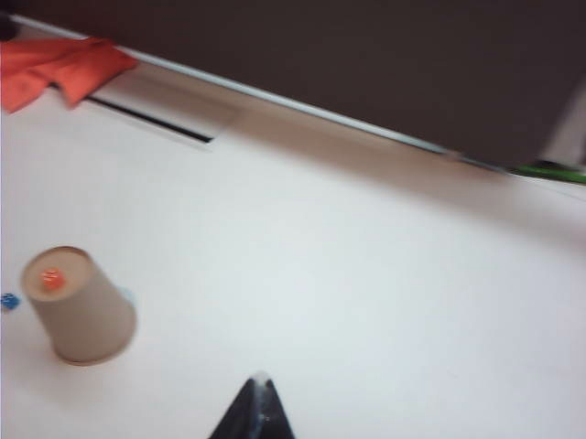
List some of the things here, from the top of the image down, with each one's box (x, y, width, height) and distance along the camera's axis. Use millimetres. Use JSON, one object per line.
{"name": "orange cloth", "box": [0, 37, 137, 75], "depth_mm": 648}
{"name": "brown paper cup", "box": [22, 247, 114, 118], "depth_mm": 350}
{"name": "small orange dice", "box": [41, 268, 24, 22], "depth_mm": 325}
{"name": "small blue dice", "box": [0, 293, 20, 17], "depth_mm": 402}

